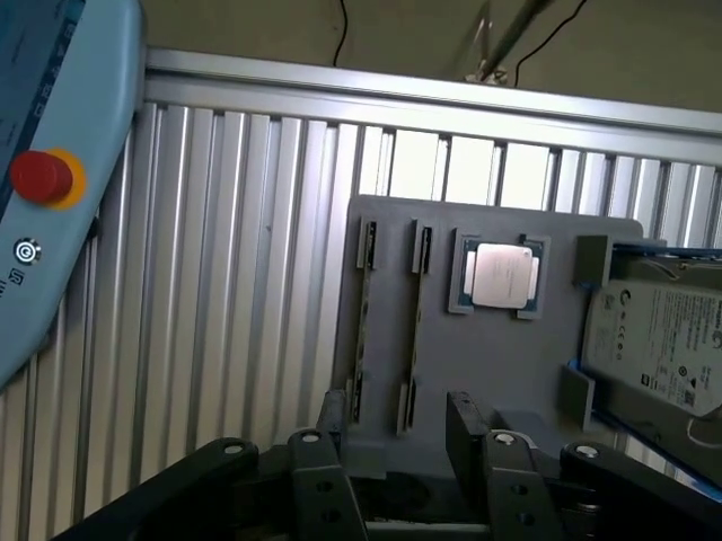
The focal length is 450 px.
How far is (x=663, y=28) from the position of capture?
1123mm

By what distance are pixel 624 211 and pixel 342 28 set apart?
1.007 m

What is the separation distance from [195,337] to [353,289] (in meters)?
0.120

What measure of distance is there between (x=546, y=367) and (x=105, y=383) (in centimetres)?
32.0

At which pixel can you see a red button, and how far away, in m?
(44, 177), 0.252 m

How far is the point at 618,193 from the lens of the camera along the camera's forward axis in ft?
1.037

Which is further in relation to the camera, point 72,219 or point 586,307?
point 586,307

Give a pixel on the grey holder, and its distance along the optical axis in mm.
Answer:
(484, 361), 316 mm

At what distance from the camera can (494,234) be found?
0.310 metres

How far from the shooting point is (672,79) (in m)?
1.131

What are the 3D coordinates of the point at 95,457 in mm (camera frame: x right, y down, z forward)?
(-196, 134, 324)

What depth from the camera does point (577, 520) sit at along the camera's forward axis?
0.093 metres

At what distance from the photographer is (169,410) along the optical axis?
12.72 inches

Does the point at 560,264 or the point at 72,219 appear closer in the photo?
the point at 72,219

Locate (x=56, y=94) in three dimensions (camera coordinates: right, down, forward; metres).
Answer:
(-0.183, -0.110, 0.265)

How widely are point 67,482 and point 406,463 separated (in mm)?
252

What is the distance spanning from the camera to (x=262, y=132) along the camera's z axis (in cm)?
31.1

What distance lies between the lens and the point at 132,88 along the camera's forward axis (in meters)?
0.269
